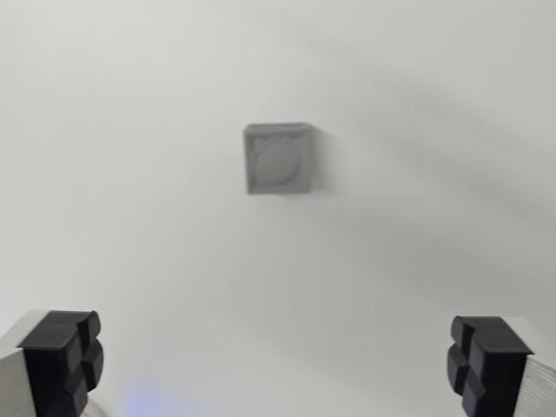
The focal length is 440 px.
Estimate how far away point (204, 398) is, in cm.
47.2
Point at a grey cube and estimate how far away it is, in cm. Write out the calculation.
Position in the image: (276, 148)
Opposite edges: (246, 158), (310, 158)
Size in pixels = 310 - 246 = 64 px
Actual size: about 5.2 cm
Depth = focal length * actual size / size in pixels = 440 * 5.2 / 64 = 35.8 cm
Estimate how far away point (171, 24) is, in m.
0.373
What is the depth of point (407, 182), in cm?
40.9
